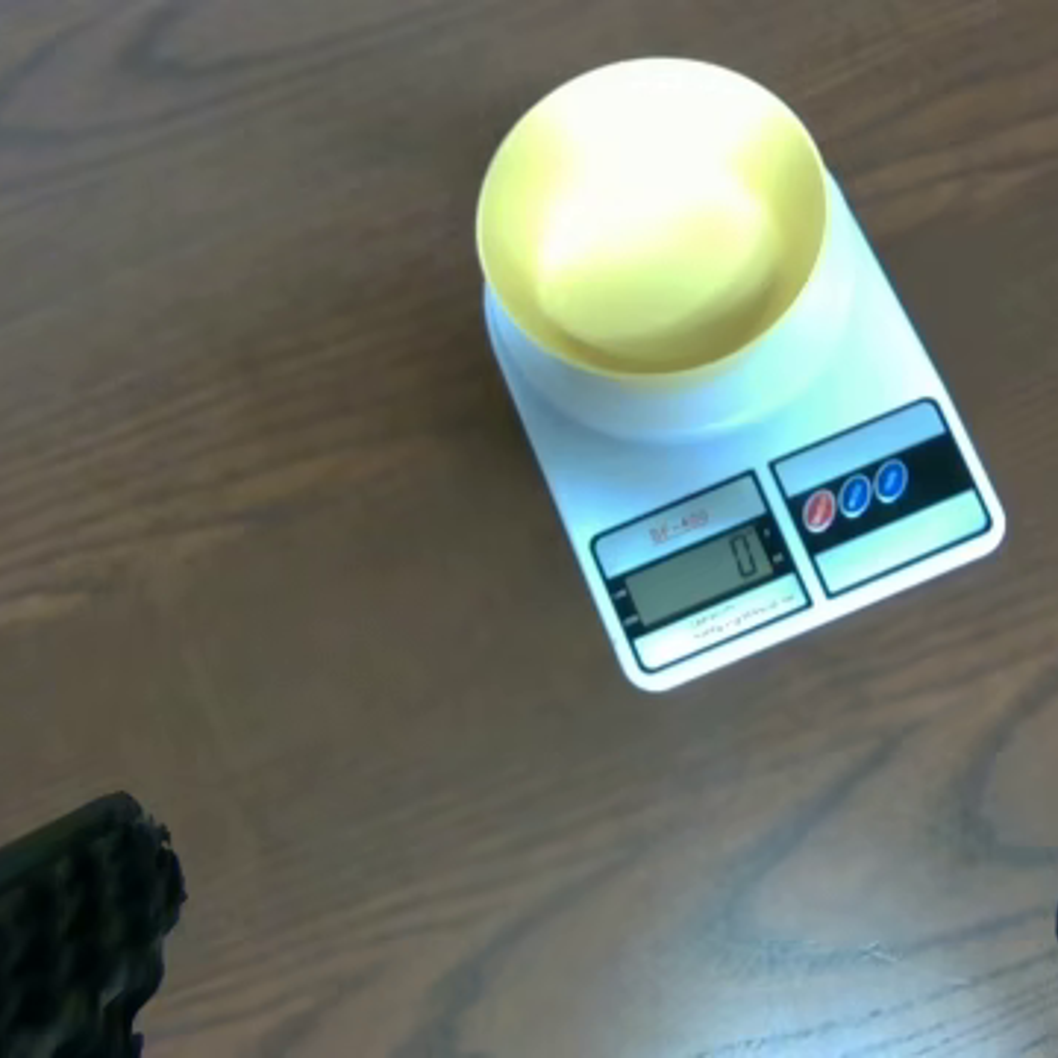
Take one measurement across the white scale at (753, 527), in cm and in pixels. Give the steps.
Physical span ≈ 15.0 cm
Edge pixels: (556, 498), (924, 351)
Span in the image = √((924 - 556)² + (498 - 351)²) = 396 px
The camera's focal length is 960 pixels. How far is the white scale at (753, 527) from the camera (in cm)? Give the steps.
Distance from the camera = focal length × physical span / span in the image = 960 × 15.0 / 396 = 36.4 cm
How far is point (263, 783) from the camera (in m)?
0.370
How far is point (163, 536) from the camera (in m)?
0.399
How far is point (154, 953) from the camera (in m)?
0.094
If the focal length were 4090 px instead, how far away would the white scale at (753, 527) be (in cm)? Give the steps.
Distance from the camera = focal length × physical span / span in the image = 4090 × 15.0 / 396 = 154.9 cm
